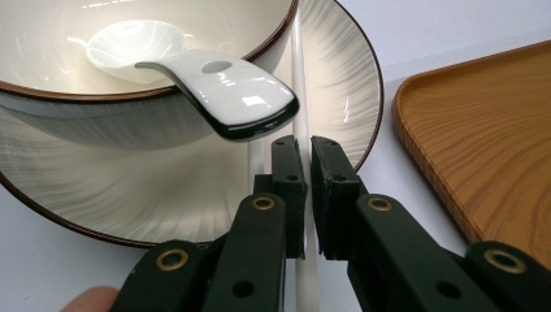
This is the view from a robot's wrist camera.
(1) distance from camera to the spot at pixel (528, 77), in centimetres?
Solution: 20.3
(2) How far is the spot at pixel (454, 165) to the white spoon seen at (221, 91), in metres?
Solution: 0.151
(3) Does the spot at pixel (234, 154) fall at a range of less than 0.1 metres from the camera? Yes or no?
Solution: no
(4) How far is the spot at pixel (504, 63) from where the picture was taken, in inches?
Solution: 7.9
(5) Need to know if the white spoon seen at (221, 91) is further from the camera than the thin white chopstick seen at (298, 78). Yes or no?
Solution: no
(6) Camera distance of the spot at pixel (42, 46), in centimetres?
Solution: 11.8
